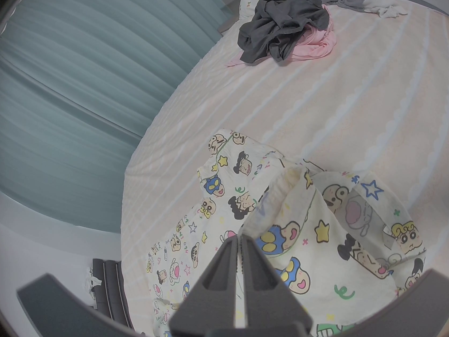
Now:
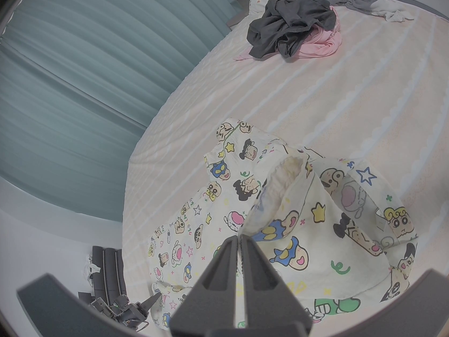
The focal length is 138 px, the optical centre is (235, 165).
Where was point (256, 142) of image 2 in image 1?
[250, 155]
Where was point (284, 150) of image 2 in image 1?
[281, 164]
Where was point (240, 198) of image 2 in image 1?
[236, 217]
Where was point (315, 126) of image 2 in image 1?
[314, 135]
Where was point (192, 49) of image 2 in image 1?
[184, 57]
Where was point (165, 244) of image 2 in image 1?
[163, 261]
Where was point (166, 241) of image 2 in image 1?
[163, 258]
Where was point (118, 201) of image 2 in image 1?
[116, 212]
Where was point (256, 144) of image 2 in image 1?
[250, 158]
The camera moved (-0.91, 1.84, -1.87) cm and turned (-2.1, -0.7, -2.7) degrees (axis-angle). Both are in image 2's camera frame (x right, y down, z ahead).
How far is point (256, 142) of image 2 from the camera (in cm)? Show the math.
In image 1: (250, 155)
Lens distortion: small
Without the rotation = (250, 155) rotated by (2.1, 0.7, 2.7) degrees = (252, 151)
Shift in y = 151 - 142 = 9 px, too small to triangulate
Depth ≈ 26.5 cm
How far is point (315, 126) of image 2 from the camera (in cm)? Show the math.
In image 1: (314, 135)
Lens distortion: too large to triangulate
Depth ≈ 21.5 cm
